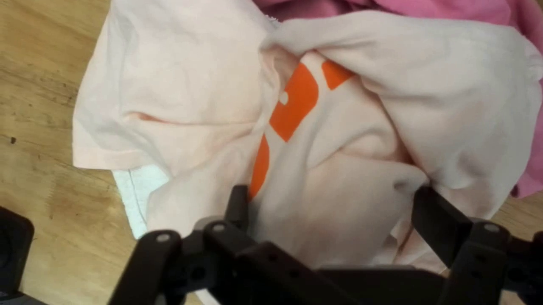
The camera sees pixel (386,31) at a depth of 4.9 inches.
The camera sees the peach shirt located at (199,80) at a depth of 6.9 inches.
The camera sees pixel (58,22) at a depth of 10.4 inches.
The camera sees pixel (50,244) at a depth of 11.9 inches.
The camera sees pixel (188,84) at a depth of 6.9 inches.
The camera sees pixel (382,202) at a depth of 5.5 inches.
